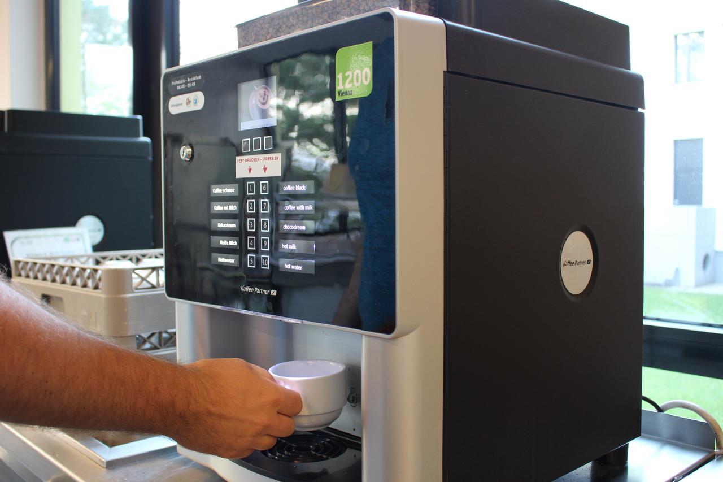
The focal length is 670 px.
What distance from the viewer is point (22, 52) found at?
111 inches

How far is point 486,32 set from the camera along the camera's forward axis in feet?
1.69

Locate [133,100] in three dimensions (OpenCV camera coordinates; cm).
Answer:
(-72, -45, 212)

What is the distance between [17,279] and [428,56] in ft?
2.78

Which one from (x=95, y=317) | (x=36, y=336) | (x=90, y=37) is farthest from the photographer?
(x=90, y=37)

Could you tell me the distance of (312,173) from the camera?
20.0 inches

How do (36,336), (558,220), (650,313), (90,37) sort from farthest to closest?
(90,37), (650,313), (558,220), (36,336)

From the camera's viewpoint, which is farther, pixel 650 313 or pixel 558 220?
pixel 650 313

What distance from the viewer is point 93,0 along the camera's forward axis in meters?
2.53

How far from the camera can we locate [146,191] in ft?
5.10

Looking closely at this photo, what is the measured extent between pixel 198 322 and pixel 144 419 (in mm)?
158

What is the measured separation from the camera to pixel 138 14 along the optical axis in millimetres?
2008

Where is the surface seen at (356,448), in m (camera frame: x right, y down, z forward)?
(0.00, 0.18, 0.56)

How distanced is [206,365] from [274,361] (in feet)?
0.33

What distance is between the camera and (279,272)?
1.77ft

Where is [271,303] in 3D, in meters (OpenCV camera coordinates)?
(-0.07, 0.05, 0.55)

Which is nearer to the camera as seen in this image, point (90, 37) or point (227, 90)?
point (227, 90)

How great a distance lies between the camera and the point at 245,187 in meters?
0.57

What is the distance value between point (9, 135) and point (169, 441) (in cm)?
90

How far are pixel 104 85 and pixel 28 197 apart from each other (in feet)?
4.00

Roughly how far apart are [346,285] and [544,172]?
193 millimetres

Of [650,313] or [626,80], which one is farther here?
[650,313]

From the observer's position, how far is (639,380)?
66 centimetres
